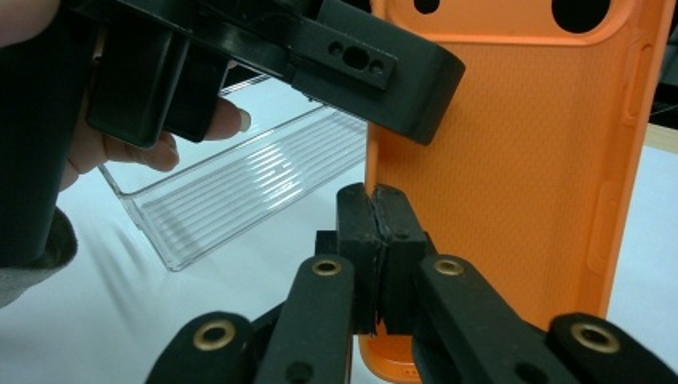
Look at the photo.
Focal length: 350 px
Question: Has the point at <298, 229> got more than 5 in of space between it and the camera?
a) No
b) Yes
Answer: b

Question: How much more depth does the point at <27, 360> have than the point at <510, 216>?
a) 3 in
b) 2 in
Answer: a

Question: What distance is there between the point at <64, 44> and the point at <510, 216>?
a) 5 in
b) 10 in
c) 3 in
d) 17 in
Answer: a

Question: The point at <83, 135> is how far from the point at <27, 360>?
a) 7 in
b) 4 in
Answer: a

Question: farther from camera: the point at <358, 213> than the point at <64, 44>?
a) Yes
b) No
Answer: a

Question: I'm wondering how far the point at <207, 335> is from the point at <298, 229>.
a) 8 in
b) 5 in
Answer: a

